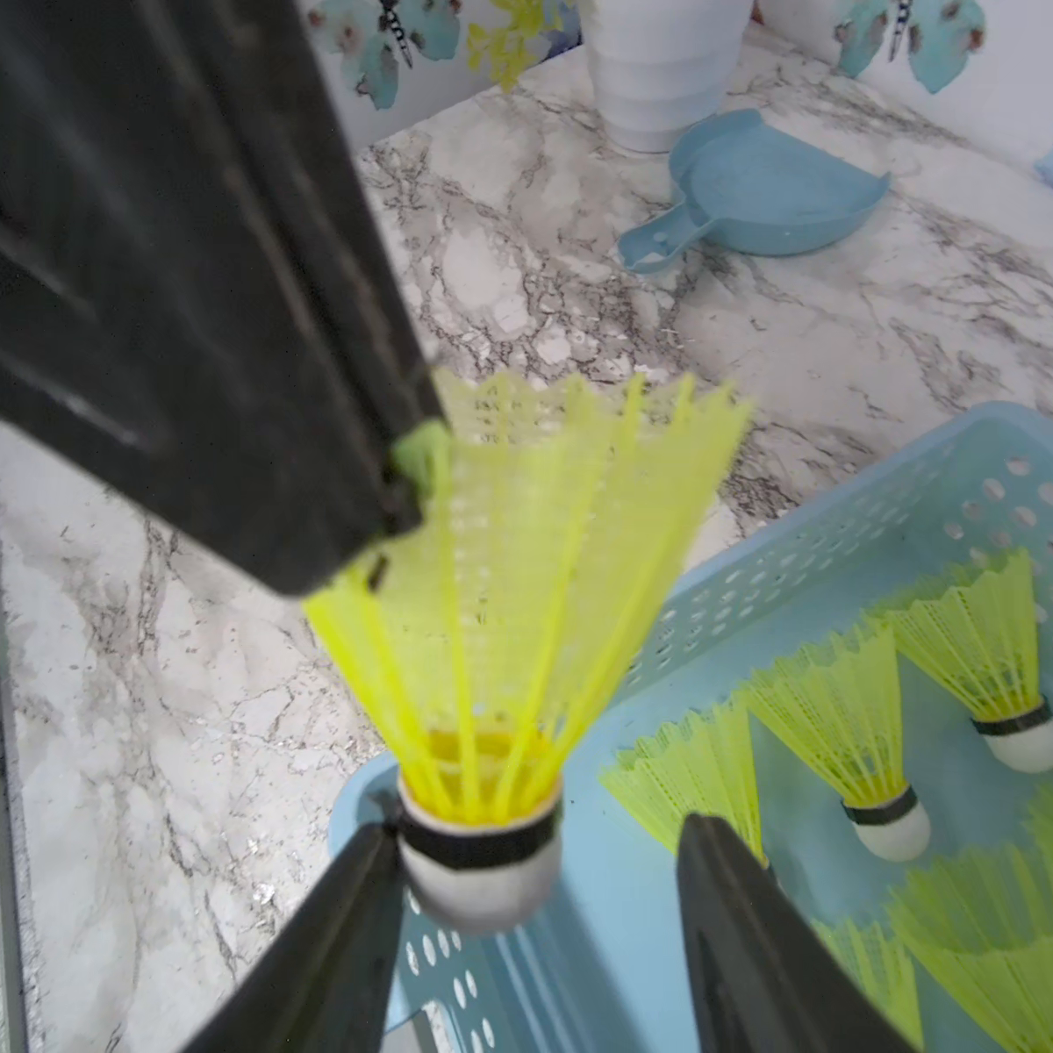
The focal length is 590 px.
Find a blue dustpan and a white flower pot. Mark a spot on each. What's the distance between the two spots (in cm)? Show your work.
Blue dustpan: at (764, 195), depth ~ 41.9 cm
White flower pot: at (659, 46), depth ~ 39.0 cm
Difference in the image plane ~ 11.2 cm
Depth difference = 41.9 - 39.0 = 2.9 cm
Distance = sqrt(difference in the image plane**2 + depth difference**2) = sqrt(11.2**2 + 2.9**2) = 11.6 cm
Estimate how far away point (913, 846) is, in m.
0.22
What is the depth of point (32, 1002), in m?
0.25
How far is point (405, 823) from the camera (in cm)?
7.6
